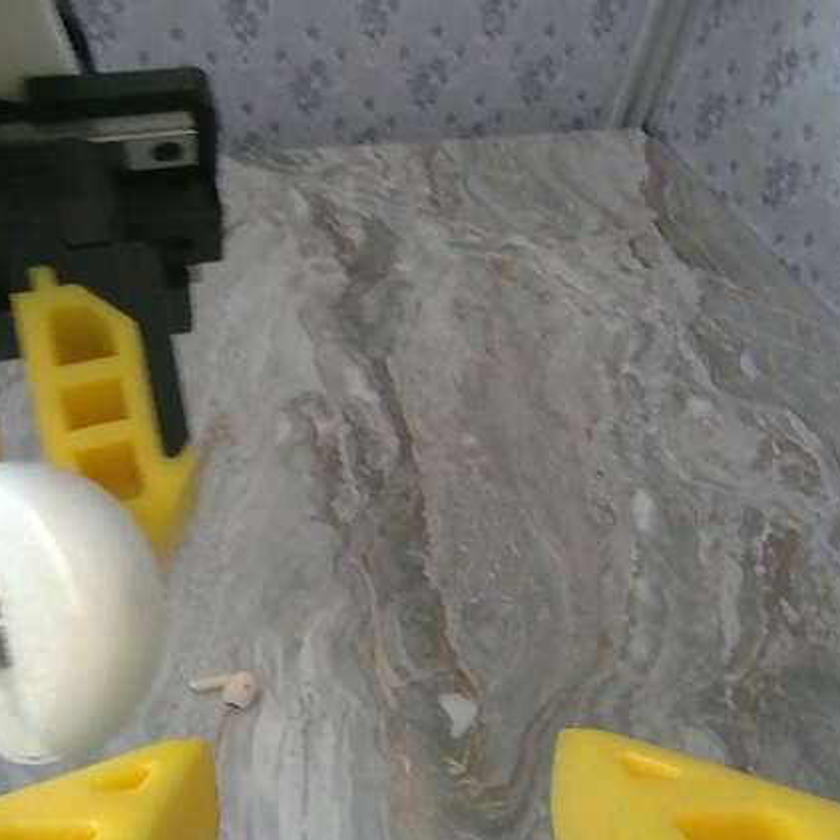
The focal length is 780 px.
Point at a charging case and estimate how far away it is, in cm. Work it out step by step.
Position in the image: (48, 568)
Opposite edges: (19, 461), (96, 748)
Size in pixels = √((96 - 19)² + (748 - 461)²) = 297 px
Actual size ≈ 4.5 cm
Depth = focal length × actual size / size in pixels = 780 × 4.5 / 297 = 11.8 cm
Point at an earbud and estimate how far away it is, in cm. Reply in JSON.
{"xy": [239, 685], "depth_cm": 36.9}
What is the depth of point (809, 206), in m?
0.654
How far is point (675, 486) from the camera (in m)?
0.486
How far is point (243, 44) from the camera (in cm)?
66.3
